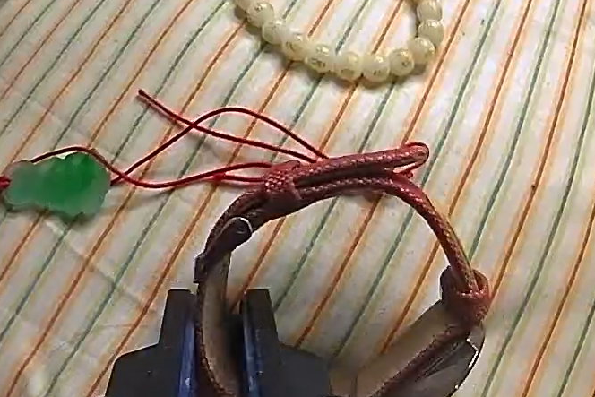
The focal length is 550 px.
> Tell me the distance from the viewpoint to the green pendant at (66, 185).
0.142 meters
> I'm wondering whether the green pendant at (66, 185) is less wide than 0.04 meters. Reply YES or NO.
YES
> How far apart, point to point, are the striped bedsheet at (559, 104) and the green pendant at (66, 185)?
0.139 meters
